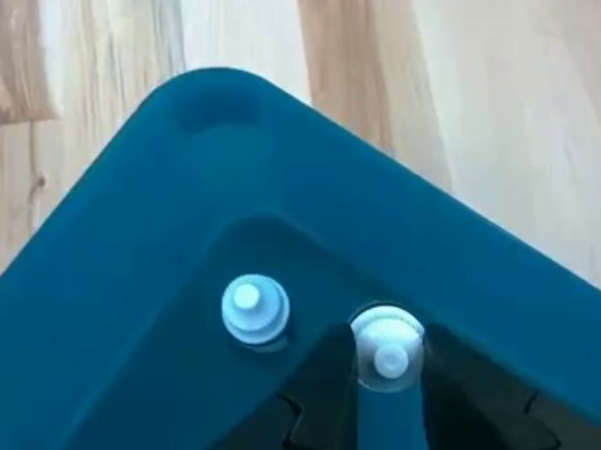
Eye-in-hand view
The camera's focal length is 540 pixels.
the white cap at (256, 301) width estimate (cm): 2
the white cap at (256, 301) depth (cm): 12
